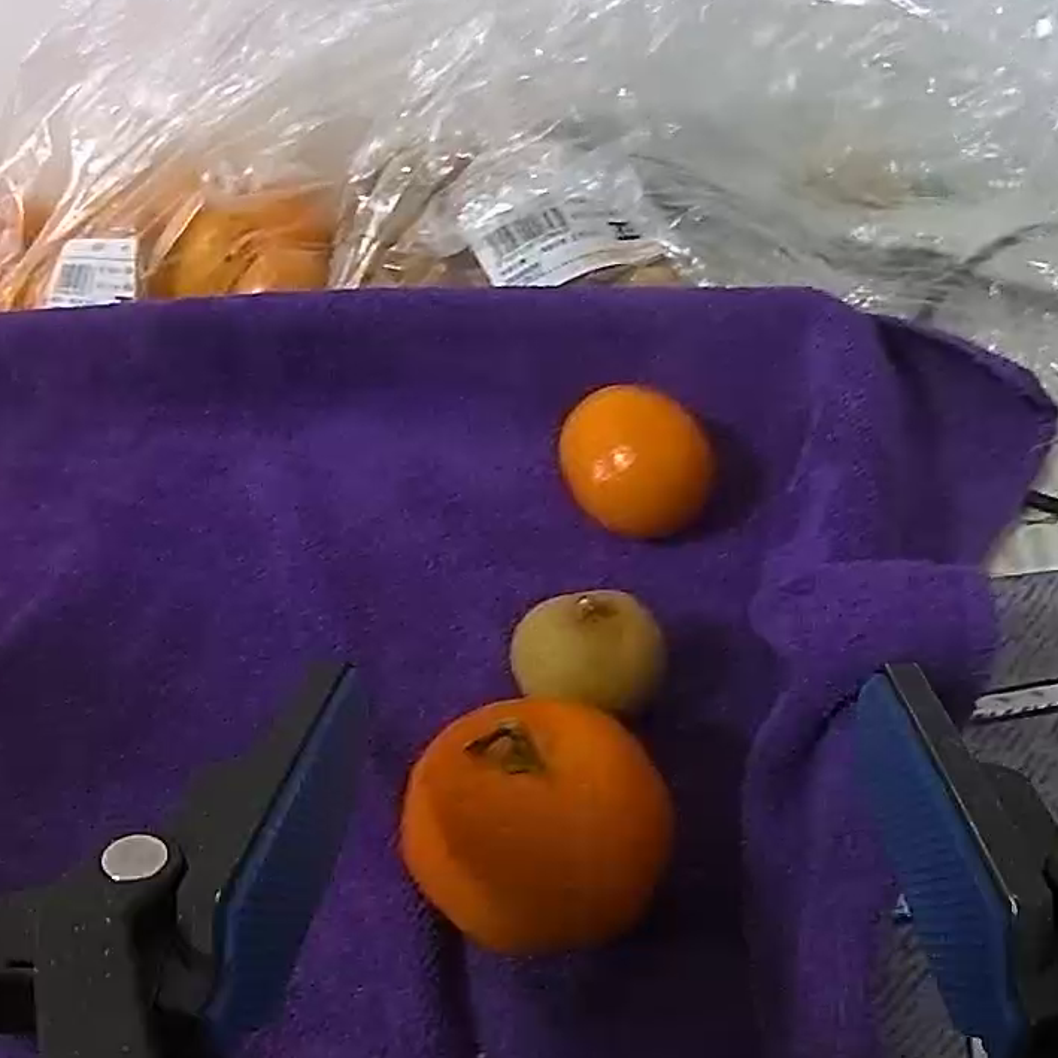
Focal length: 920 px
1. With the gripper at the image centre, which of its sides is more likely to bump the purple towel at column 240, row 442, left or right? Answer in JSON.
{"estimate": "left"}
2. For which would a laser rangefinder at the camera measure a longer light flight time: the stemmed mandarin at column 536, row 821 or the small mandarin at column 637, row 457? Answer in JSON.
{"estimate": "the small mandarin"}
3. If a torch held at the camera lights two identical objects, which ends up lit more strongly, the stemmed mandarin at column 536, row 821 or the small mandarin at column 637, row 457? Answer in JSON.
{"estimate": "the stemmed mandarin"}
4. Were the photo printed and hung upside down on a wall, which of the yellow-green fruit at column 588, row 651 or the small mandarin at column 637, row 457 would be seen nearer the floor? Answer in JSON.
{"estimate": "the small mandarin"}
